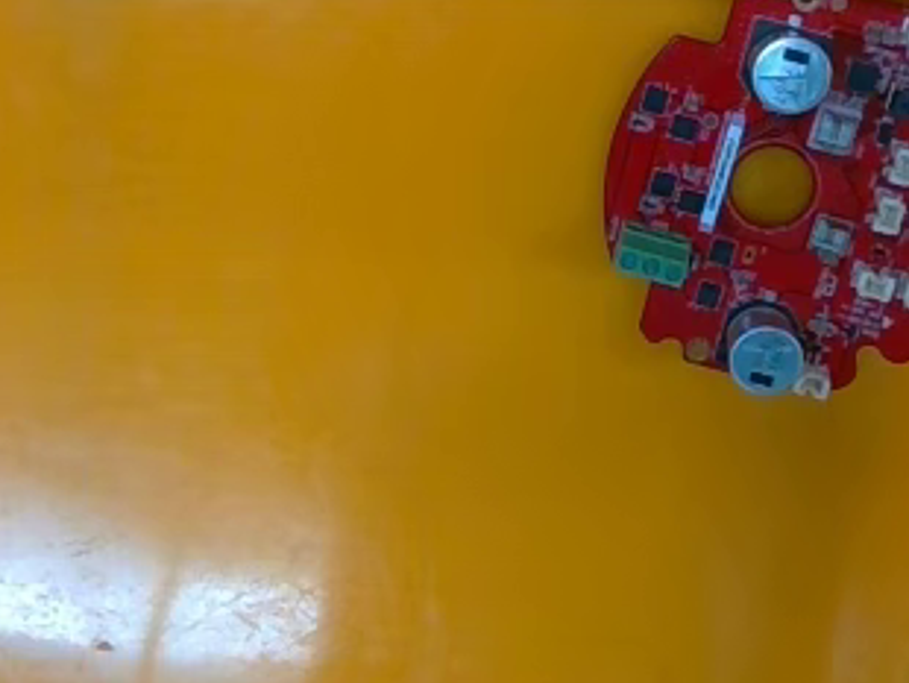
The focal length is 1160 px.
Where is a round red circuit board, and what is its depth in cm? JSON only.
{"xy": [907, 203], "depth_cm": 26.0}
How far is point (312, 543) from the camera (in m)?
0.285
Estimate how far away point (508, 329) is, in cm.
27.3
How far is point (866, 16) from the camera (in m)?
0.249
